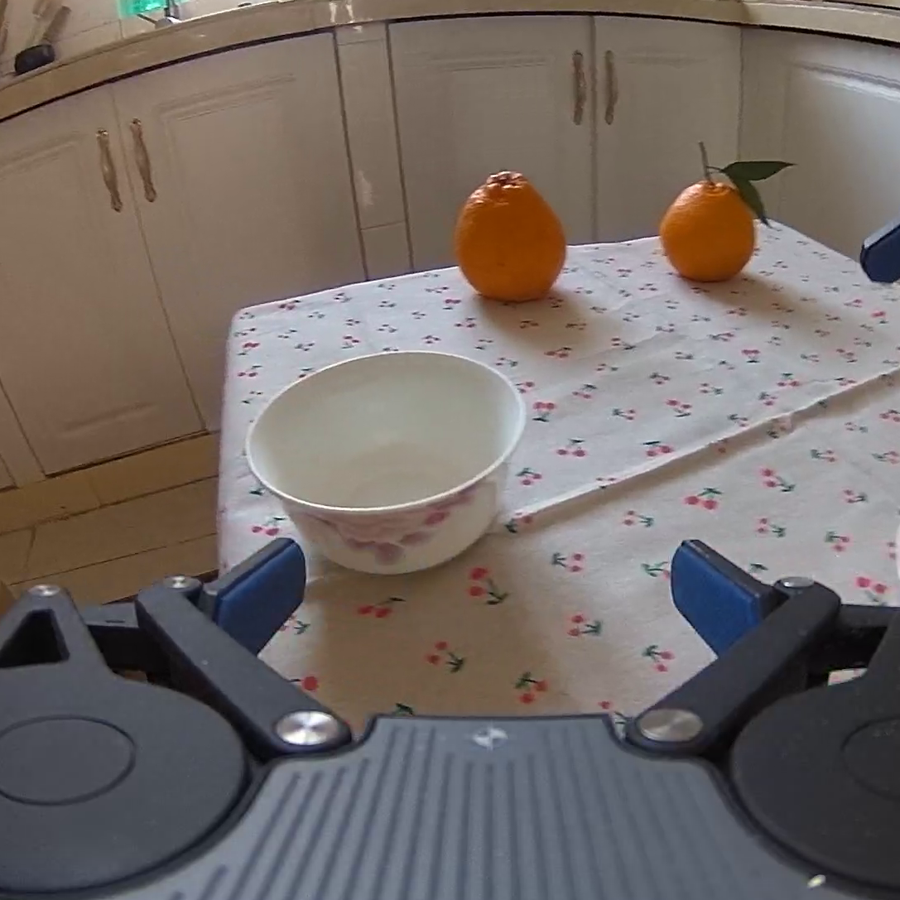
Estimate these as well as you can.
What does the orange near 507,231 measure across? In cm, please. 8.5 centimetres.
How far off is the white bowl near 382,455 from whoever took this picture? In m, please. 0.284 metres.
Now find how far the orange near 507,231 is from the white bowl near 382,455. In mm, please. 199 millimetres.
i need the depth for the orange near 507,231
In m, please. 0.410 metres.
